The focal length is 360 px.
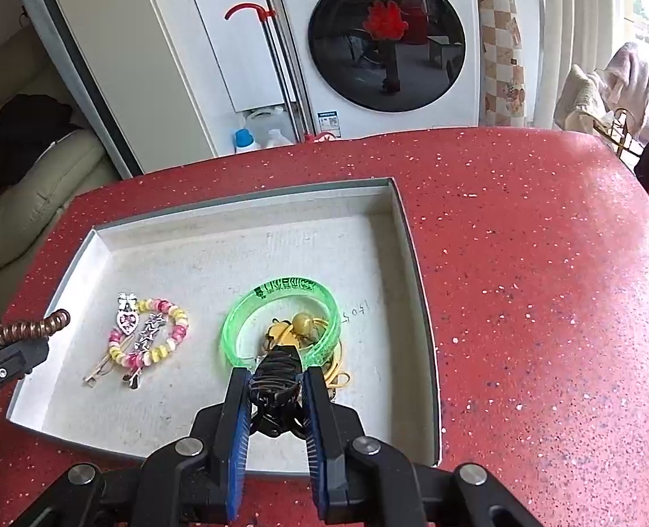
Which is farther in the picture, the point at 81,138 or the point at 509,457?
the point at 81,138

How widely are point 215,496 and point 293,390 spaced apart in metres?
0.049

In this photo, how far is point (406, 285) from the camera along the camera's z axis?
23.3 cm

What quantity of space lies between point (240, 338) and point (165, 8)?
88.5cm

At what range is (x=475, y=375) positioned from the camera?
0.193 meters

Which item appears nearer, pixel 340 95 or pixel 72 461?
pixel 72 461

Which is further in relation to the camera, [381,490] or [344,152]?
[344,152]

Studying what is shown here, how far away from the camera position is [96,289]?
0.288m

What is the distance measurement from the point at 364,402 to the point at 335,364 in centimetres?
2.8

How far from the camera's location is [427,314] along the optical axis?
18.5 cm

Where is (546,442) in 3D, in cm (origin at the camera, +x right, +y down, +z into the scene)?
(13.2, 9.7, 15.6)

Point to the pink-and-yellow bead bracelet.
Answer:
[154,337]

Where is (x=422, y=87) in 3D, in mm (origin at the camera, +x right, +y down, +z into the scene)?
(340, -584, 1051)

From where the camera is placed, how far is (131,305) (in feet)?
0.815

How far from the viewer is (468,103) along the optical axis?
3.531 ft

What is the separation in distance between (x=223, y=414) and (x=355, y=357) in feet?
0.442

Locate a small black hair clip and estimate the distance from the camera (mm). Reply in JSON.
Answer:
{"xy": [277, 395], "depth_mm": 103}

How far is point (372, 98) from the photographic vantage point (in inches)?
43.05

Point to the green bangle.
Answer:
(277, 323)

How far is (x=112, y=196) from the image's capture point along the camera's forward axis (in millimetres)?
413
